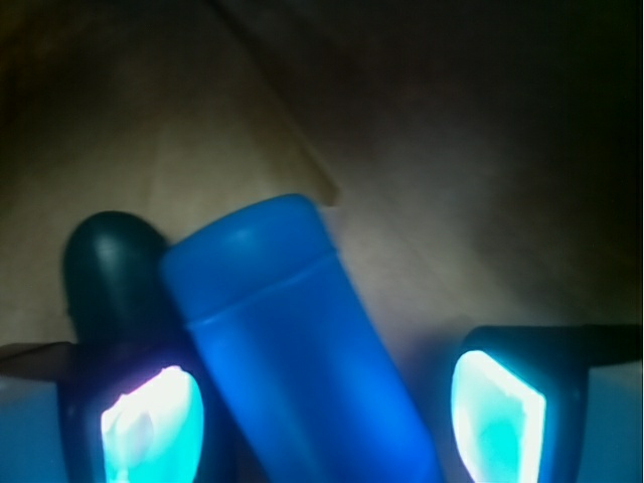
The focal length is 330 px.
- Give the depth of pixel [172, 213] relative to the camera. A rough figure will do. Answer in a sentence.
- In camera coordinates, pixel [172, 213] has a depth of 9 cm.
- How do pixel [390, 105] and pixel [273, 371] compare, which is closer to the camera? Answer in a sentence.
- Between pixel [390, 105] and pixel [273, 371], the one more in the foreground is pixel [273, 371].
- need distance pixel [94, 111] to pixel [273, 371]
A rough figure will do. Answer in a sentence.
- Pixel [273, 371] lies at a distance from pixel [94, 111] of about 9 cm.
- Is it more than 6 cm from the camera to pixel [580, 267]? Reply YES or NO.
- YES
